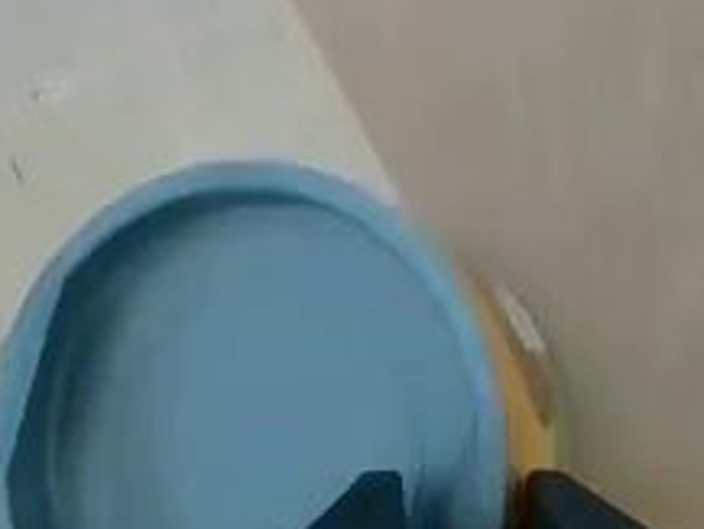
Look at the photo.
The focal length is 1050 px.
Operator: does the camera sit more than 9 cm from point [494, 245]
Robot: yep
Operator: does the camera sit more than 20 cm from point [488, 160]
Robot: nope
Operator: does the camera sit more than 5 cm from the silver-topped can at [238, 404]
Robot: yep
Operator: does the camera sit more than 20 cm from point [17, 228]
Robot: nope
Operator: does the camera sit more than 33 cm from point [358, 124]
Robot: nope
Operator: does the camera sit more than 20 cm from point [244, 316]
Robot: nope
